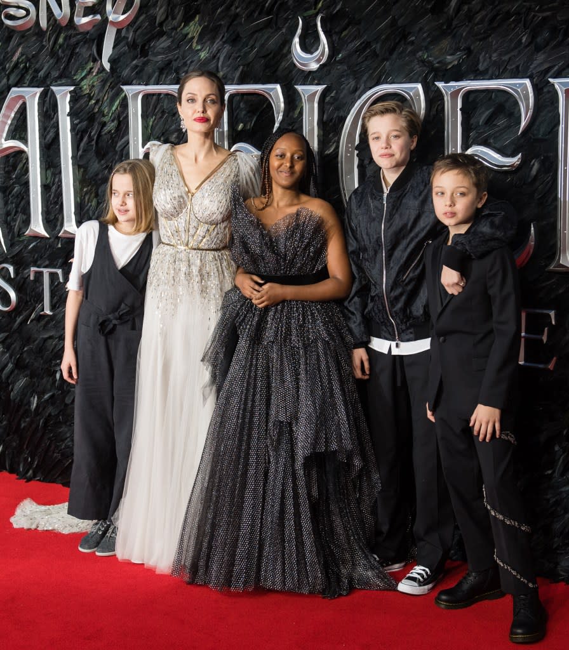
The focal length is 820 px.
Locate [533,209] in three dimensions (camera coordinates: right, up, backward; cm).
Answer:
(99, 46, -328)

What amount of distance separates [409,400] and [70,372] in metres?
1.63

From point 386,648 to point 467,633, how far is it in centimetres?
31

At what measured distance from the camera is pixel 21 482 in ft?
15.0

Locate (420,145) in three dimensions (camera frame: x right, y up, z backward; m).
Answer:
(0.57, 0.76, -3.47)

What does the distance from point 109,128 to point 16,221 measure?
794 mm

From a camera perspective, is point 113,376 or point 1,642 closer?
point 1,642

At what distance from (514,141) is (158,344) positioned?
1.66m

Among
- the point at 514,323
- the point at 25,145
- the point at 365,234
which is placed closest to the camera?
the point at 514,323

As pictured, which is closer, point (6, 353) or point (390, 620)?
point (390, 620)

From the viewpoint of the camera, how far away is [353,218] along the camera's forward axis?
330 centimetres

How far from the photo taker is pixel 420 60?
342 cm

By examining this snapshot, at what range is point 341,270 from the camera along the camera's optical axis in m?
3.30

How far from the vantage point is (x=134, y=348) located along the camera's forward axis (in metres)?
3.62

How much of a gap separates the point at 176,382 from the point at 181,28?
175 cm

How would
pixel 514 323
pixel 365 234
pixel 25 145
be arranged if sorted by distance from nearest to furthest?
pixel 514 323, pixel 365 234, pixel 25 145

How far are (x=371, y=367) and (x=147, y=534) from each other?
1.16 metres

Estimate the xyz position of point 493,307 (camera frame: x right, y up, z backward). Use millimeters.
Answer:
(709, 59, -2793)

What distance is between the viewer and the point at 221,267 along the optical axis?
3412 millimetres

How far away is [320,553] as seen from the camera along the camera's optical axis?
123 inches

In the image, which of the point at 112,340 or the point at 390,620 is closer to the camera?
the point at 390,620

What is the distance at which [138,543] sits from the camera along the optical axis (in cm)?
344

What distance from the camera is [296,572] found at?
3.07 m
